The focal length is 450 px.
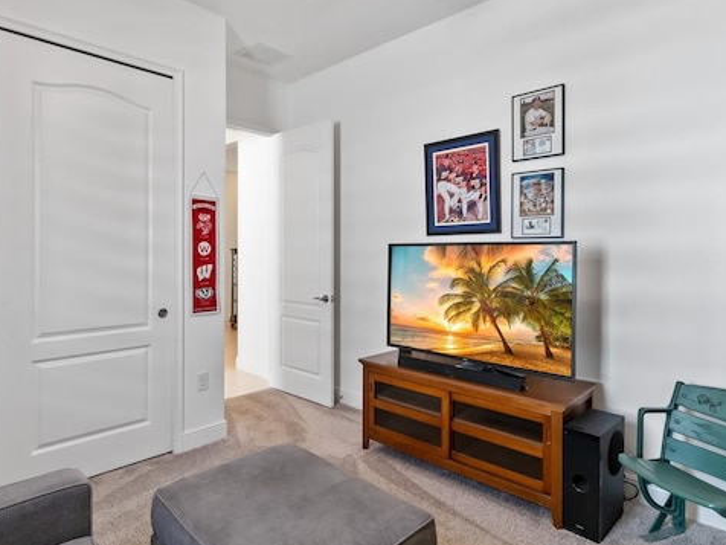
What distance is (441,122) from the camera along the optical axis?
10.1ft

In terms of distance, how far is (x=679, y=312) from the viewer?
7.14ft

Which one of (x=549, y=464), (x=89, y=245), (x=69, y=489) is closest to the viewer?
(x=69, y=489)

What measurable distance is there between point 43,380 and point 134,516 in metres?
0.86

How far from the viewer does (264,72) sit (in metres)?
3.86

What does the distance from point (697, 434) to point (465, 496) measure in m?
1.08

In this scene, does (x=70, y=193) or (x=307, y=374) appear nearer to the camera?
(x=70, y=193)

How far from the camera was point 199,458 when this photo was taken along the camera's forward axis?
2.71 meters

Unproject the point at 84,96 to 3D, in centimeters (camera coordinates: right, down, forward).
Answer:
(-152, -96, 243)

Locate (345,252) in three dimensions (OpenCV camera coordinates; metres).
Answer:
(-0.15, -0.16, 3.72)

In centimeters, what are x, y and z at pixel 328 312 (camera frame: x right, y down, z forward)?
(-28, 32, 359)

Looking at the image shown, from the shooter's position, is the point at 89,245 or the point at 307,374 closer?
the point at 89,245

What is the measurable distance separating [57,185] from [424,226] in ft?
7.29

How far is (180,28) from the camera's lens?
9.12 ft

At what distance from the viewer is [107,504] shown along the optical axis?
2.21m

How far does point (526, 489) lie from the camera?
7.05 feet

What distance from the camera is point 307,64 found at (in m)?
3.71

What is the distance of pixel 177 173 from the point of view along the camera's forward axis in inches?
110

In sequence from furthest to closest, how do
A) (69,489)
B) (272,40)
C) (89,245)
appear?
(272,40), (89,245), (69,489)

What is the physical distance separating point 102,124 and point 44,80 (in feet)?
1.05

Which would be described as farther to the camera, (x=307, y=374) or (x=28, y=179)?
(x=307, y=374)

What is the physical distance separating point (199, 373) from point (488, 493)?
1.87m

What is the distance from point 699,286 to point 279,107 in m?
3.43
